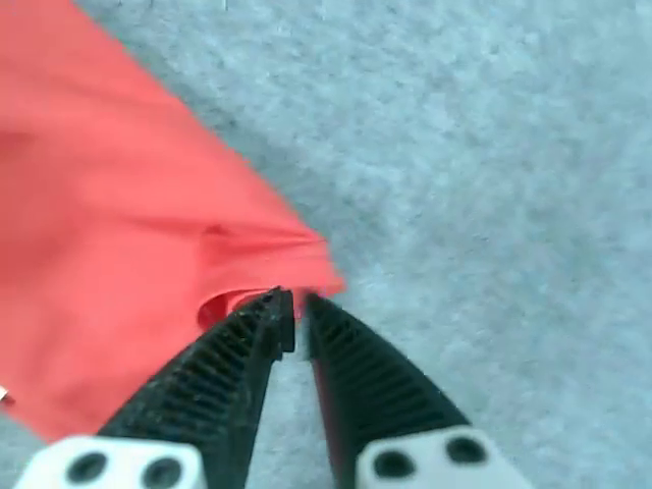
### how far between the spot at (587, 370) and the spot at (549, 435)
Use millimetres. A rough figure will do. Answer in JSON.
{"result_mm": 41}

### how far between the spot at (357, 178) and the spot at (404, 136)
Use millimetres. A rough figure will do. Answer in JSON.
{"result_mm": 31}

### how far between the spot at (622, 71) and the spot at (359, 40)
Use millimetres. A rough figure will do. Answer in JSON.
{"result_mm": 137}

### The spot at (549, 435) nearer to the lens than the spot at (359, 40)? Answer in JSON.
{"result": false}

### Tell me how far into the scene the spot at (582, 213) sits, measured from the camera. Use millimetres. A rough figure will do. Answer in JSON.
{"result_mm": 241}

